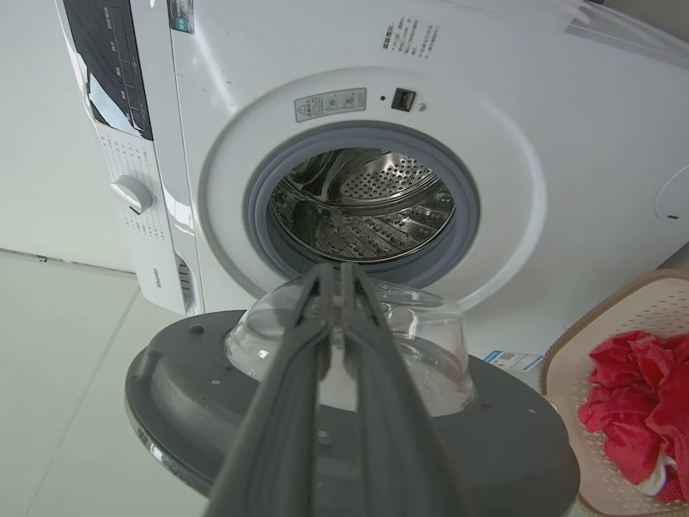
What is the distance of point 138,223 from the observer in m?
0.54

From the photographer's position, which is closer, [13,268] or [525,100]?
[525,100]

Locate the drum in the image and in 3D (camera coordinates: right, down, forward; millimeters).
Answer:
(362, 201), at (44, -152, 942)

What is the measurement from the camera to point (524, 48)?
1.074 ft

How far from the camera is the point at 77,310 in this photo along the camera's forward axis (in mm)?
1353

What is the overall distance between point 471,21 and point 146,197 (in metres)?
0.44

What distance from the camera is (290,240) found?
63.8 centimetres

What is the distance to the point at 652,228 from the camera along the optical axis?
482 millimetres

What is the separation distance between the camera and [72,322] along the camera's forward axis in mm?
1313

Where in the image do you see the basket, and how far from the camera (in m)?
(657,301), 0.457 m

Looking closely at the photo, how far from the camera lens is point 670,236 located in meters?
0.49

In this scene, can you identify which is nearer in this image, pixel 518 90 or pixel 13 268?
pixel 518 90

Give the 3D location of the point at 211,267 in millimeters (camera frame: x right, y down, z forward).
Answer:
(-224, 15, 582)

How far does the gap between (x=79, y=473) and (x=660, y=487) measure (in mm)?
1297

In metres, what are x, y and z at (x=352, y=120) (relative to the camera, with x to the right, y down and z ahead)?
(0.008, -0.158, 0.404)

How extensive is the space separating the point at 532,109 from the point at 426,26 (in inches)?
5.59

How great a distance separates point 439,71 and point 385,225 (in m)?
0.56

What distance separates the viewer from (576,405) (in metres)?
0.56
